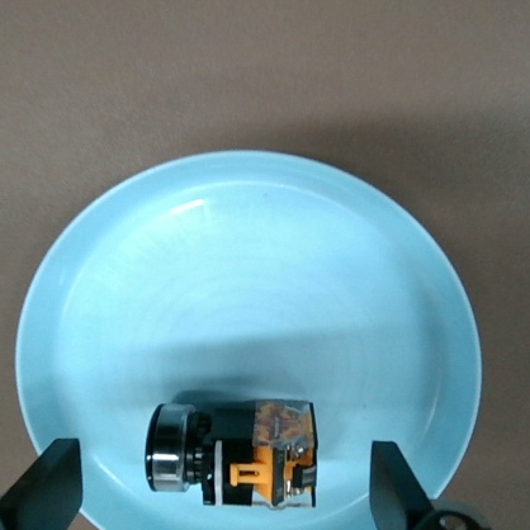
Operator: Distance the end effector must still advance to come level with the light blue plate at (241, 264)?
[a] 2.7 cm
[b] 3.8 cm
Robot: b
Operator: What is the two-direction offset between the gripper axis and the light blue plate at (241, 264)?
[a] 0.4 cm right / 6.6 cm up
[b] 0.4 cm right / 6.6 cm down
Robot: a
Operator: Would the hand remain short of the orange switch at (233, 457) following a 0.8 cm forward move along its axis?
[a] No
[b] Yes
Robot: b
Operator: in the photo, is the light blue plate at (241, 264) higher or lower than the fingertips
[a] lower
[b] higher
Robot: b
